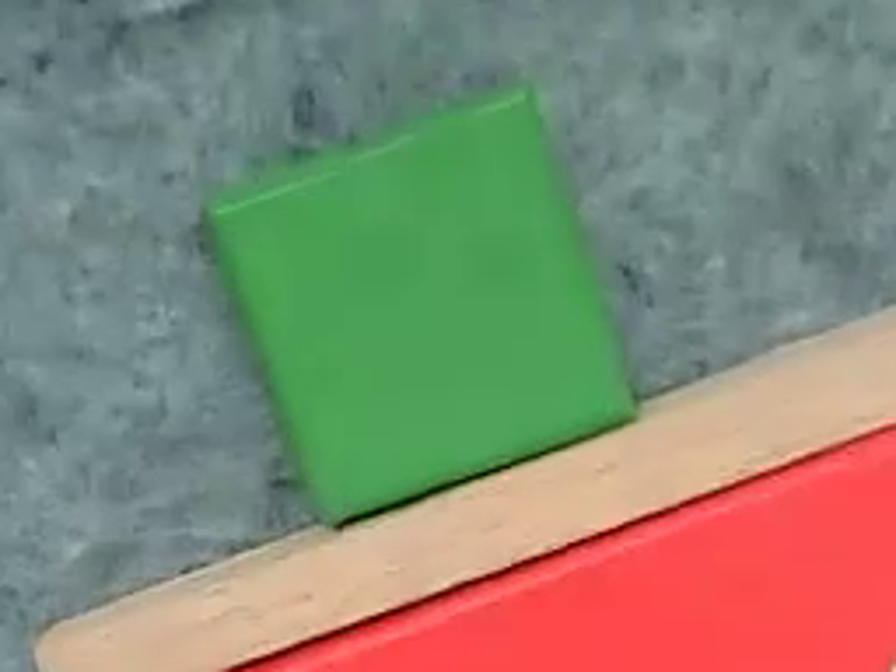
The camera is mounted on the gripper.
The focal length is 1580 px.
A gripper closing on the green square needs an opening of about four centimetres.
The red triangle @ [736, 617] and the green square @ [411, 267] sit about five centimetres from each other.
